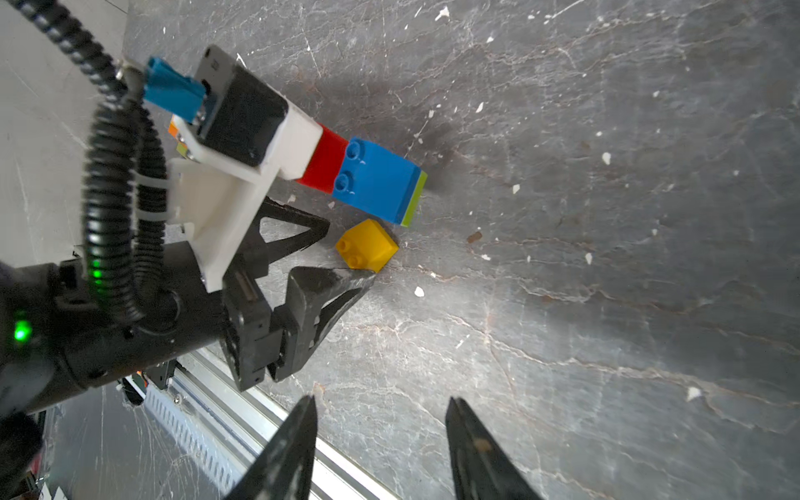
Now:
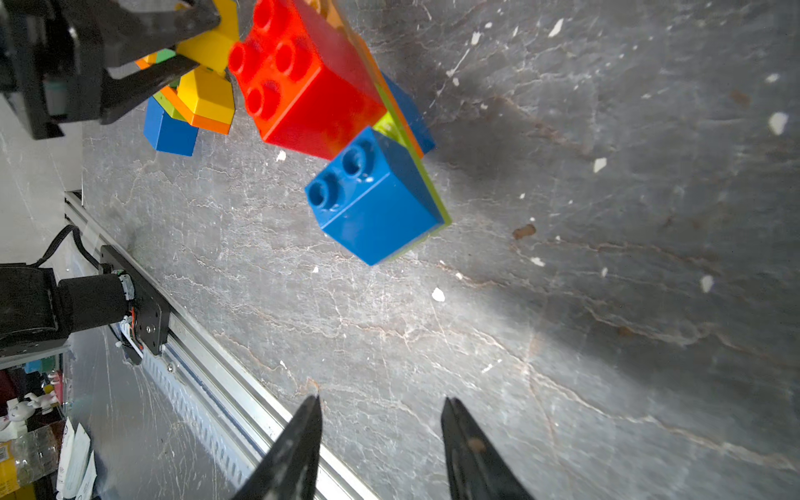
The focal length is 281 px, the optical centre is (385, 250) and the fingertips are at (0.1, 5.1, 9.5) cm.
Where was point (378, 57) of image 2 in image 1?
[366, 126]
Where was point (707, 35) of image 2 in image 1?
[562, 111]
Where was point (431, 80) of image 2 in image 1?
[404, 140]
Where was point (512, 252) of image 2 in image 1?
[468, 253]
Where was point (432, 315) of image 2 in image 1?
[415, 308]
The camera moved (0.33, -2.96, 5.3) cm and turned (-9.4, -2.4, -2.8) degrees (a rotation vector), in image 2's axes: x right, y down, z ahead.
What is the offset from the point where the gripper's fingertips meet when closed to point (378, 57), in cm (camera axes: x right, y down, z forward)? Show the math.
Match in image 1: (366, 126)
Lens distortion: small
Corrected for the turn = (366, 126) rotated by (9.4, 2.4, 2.8) degrees = (384, 66)
Disparity in y = 66 − 57 = 9 px, too small to triangulate
Depth by eye ≈ 17.7 cm
Right of the camera ≈ -0.4 cm
Down from the camera ≈ -11.4 cm
From the fingertips = (right, down, depth) − fingertips = (-0.4, -11.4, 17.7) − (0.1, 5.1, 9.5) = (-0.5, -16.5, 8.2) cm
Is that point where the fingertips would close? no
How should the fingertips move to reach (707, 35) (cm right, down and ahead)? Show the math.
Match in image 1: (562, 111)
Lens distortion: small
Corrected for the turn = (562, 111) rotated by (9.4, 2.4, 2.8) degrees = (607, 53)
Disparity in x = 607 − 707 = -100 px
Pixels from centre = 607 − 385 = 222 px
Depth = (focal length × move right − pixels from centre × move ahead) / disparity = (281 × 0.33 − 222 × 5.3) / (-100) = (92.73 − 1176.6) / (-100) = -1083.87 / (-100) = 10.8 cm
Right of the camera ≈ 12.4 cm
Down from the camera ≈ -7.7 cm
From the fingertips = (right, down, depth) − fingertips = (12.4, -7.7, 10.8) − (0.1, 5.1, 9.5) = (12.3, -12.8, 1.3) cm
Is that point where the fingertips would close? no
